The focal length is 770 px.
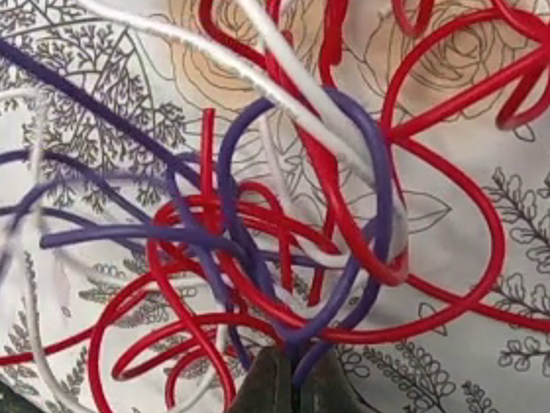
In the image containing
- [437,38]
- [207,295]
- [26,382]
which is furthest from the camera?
[26,382]

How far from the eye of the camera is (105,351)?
0.590 feet

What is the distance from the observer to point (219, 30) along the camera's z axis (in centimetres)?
15.3

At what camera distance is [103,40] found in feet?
0.571

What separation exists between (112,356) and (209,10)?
0.266 ft

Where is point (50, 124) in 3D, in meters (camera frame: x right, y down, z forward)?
(-0.052, -0.019, 0.184)

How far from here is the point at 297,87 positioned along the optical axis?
0.101 meters

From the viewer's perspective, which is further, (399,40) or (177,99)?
(177,99)

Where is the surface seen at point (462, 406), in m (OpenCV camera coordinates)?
(0.034, 0.036, 0.137)

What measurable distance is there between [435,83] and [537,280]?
0.125 ft

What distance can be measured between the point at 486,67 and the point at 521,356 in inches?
1.96

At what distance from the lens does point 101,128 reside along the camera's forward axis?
17.6cm

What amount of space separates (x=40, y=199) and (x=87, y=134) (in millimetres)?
22

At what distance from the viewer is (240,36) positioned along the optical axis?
0.509 ft

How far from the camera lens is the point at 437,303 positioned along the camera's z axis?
0.138 m

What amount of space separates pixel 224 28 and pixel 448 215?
0.059 metres

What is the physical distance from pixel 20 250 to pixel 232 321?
7.7 centimetres

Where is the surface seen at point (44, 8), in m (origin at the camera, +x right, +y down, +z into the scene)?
(-0.053, -0.045, 0.183)

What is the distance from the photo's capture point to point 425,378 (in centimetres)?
14.0

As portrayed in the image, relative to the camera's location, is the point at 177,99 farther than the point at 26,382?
No

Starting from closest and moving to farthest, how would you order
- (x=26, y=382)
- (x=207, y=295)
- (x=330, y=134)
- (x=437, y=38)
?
(x=330, y=134)
(x=437, y=38)
(x=207, y=295)
(x=26, y=382)

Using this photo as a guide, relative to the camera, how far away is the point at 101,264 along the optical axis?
17.9cm
